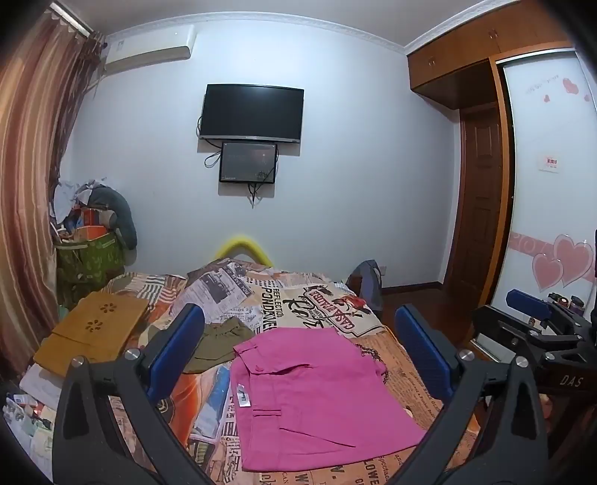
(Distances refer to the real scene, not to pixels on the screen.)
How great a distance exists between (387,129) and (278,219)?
123.9 centimetres

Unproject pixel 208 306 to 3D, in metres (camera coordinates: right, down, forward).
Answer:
(-0.331, 0.238, 0.758)

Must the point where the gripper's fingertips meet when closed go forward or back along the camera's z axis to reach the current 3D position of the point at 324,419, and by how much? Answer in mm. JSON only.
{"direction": "forward", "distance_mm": 157}

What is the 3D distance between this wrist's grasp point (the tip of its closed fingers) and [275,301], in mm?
748

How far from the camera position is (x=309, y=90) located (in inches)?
60.52

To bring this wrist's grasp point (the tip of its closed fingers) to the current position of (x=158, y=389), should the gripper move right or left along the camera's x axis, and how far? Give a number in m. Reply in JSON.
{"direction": "left", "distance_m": 0.053}

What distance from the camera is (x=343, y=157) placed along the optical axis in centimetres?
172.5

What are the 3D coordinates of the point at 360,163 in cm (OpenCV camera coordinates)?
(49.7, -63.6, 176.7)

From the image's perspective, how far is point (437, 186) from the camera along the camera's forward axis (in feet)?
6.54

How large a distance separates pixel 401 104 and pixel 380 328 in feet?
6.54

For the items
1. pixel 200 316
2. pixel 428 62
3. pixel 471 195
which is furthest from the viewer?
pixel 471 195

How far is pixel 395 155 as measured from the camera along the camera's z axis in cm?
181.7

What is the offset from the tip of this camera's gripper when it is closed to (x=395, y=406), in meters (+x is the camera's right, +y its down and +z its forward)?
(0.188, 0.290, 0.201)

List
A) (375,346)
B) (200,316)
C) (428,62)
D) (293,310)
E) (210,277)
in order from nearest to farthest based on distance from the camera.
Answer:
(200,316)
(375,346)
(293,310)
(210,277)
(428,62)

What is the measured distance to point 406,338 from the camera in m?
0.10

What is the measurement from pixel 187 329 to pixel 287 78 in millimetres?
1908

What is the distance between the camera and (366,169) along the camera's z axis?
5.872 feet

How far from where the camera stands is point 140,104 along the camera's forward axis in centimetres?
126.0

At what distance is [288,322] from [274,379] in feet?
0.90

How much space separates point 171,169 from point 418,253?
2.37 metres

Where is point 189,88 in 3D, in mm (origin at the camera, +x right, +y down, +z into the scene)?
(-849, -1170, 1334)

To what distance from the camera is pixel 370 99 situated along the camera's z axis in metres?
1.65

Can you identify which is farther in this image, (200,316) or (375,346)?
(375,346)

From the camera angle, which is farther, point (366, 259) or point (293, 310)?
point (366, 259)

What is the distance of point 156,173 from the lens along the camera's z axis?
1.44 meters

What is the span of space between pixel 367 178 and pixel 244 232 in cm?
109.2

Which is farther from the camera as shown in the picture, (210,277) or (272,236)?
(272,236)
